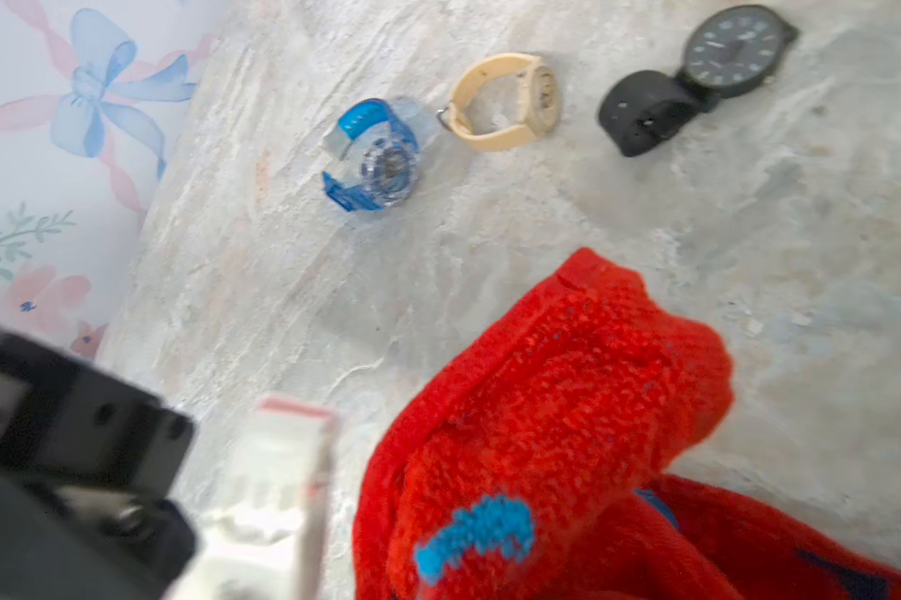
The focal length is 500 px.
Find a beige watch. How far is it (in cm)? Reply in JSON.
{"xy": [538, 81], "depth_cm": 26.0}
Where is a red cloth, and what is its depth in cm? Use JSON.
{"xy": [558, 418], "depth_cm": 8.4}
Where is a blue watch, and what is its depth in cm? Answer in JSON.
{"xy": [376, 151], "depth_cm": 30.5}
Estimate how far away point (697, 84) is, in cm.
22.4
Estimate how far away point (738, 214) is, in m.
0.21
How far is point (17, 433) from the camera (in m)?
0.13
